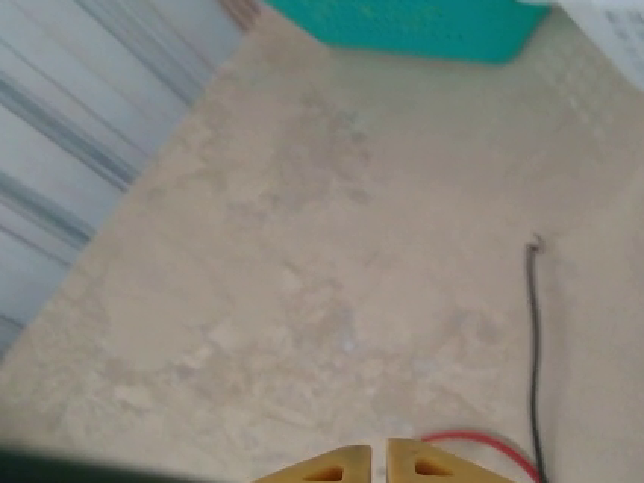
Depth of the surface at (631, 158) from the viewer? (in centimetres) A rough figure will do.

Roughly 29 cm

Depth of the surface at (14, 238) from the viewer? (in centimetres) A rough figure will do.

Roughly 59 cm

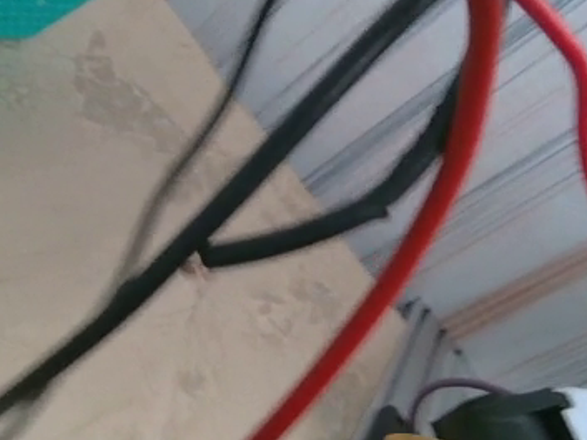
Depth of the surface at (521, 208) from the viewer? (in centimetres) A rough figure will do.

Roughly 70 cm

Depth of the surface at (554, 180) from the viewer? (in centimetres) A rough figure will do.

Roughly 68 cm

